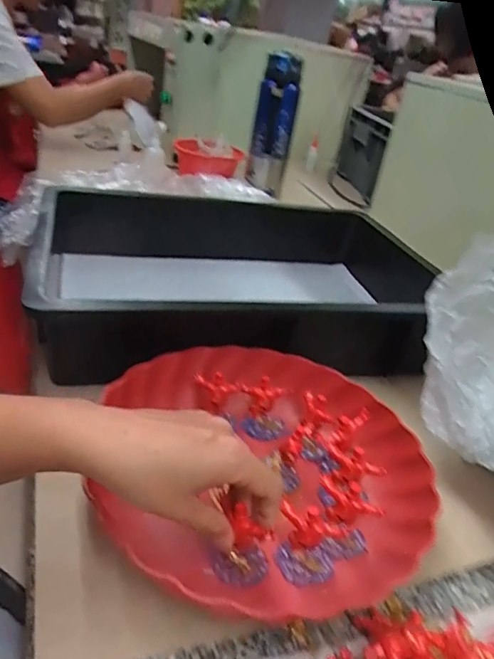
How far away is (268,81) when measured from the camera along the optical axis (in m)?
0.847

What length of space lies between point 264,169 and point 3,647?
3.368 ft

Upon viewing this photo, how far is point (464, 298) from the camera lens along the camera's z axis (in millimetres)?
411

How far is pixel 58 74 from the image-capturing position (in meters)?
1.602

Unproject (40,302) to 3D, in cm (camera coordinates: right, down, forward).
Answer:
(-15.8, -2.0, 39.2)

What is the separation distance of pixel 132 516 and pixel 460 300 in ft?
0.971

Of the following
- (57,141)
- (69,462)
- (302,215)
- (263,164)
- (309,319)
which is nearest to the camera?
(69,462)

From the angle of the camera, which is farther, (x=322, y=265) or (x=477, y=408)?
(x=322, y=265)

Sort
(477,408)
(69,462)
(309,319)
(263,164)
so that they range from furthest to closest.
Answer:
(263,164), (309,319), (477,408), (69,462)

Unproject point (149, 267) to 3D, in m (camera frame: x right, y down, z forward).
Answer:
(-0.135, -0.086, 0.705)

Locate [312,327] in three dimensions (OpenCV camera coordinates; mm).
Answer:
(60, -2, 469)

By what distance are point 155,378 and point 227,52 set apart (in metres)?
0.784

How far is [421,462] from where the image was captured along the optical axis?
38.0 cm

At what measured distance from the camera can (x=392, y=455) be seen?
402mm

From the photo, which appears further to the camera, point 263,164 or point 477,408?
point 263,164

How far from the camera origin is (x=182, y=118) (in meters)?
1.043

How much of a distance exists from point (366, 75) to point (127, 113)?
0.601 metres

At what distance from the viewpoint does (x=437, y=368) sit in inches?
15.06

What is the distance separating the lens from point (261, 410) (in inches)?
17.19

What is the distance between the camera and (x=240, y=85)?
1.042 m

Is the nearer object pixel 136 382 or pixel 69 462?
pixel 69 462

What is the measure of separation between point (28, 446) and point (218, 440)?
97mm

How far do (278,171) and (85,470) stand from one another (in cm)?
79.8
